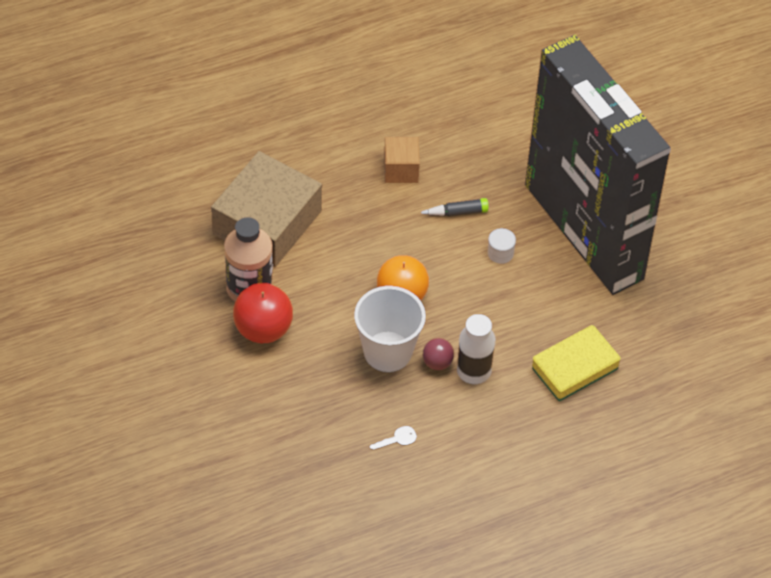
Looking at this photo, what's the depth of the bottle at (247, 257)? (Unit: m) A rough figure will do.
The bottle at (247, 257) sits about 3.0 m away.
What's the camera's distance to the box at (596, 164)? (Unit: m) A rough figure will do.
The box at (596, 164) sits about 3.0 m away.
Straight-line distance, the point at (552, 264) to the bottle at (247, 257)? (Unit: m) A rough figure will do.
Straight line: 0.4 m.
Depth reading at the cylinder at (501, 246)? (Unit: m) A rough figure will do.
The depth is 3.1 m.
